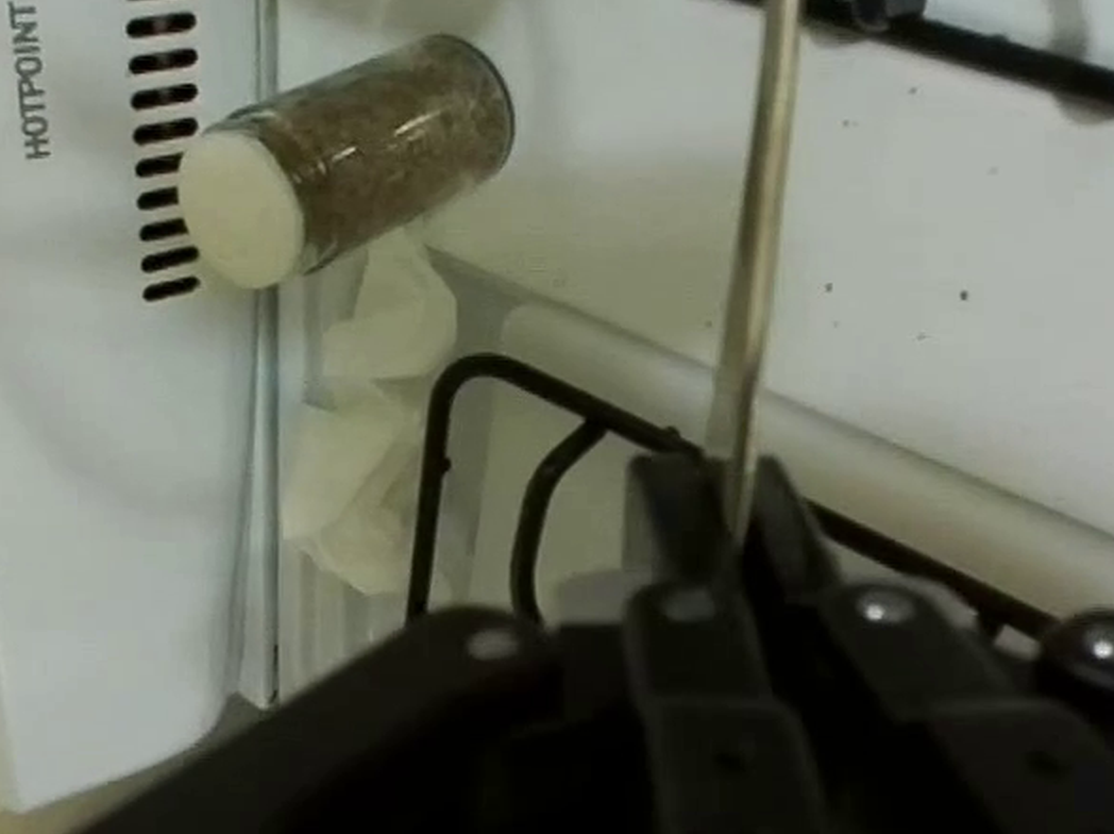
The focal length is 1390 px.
Question: After rotating this photo by 360 degrees, is the grate to the left or right of the spice jar?
Answer: right

Question: Which appears later when sweeping across the photo from left to right, the Hotpoint backguard or the spice jar?
Answer: the spice jar

Question: Were the grate exchanged with an item placed at the very middle of the picture, in which direction, right or left, would the grate be carried?
Answer: left

Question: If this image loads line by line from the bottom up, which of the Hotpoint backguard or the spice jar appears on screen first?
Answer: the Hotpoint backguard

Question: If the photo is revealed on screen with a downward wipe, which of the Hotpoint backguard or the grate shows up first?
Answer: the grate

